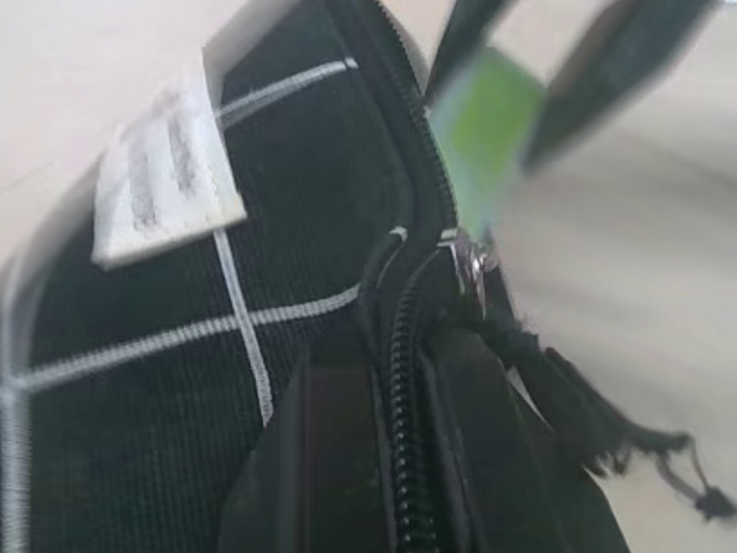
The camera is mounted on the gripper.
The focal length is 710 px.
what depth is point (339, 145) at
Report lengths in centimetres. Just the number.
12.4

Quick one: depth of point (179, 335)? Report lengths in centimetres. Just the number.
10.6

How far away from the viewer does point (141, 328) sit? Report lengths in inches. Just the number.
4.3

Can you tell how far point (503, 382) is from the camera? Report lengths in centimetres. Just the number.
7.3

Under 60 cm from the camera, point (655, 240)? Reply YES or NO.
YES

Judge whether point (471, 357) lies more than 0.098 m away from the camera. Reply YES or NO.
NO

